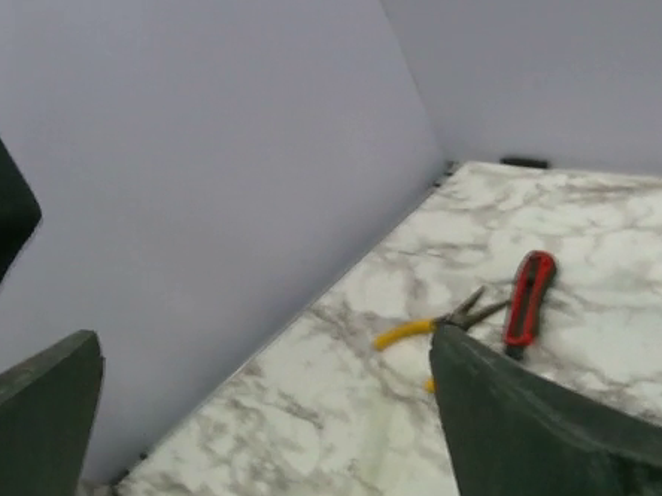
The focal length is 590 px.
**Depth estimate for the spot at (199, 359), please. Report lengths in metres. A rough figure will do.**
0.79

**Depth of the spot at (273, 443) from the viewer? Report lengths in metres. A rough figure will do.**
0.68

**Which one is farther, camera-wise: the spot at (615, 130) or the spot at (629, 395)?**
spot at (615, 130)

**If I'm looking through this camera, how far away is the spot at (87, 215)? Report lengths in metres. A rough figure will do.**
0.67

**How far is it from the spot at (295, 350) over to the spot at (629, 395)? Report lengths in metres. A rough figure will do.**
0.41

**Looking at this photo, what's the depth of the spot at (191, 99)? Report lengths in metres. A rough figure will do.**
0.71

